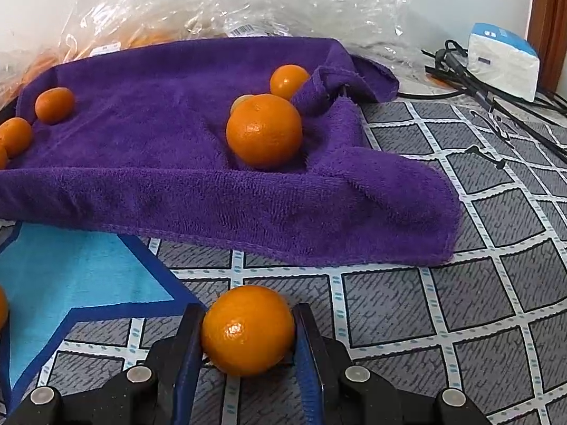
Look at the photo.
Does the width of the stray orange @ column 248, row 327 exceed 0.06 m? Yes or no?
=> No
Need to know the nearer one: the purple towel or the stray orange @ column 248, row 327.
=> The stray orange
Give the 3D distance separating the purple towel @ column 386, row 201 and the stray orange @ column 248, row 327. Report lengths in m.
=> 0.075 m
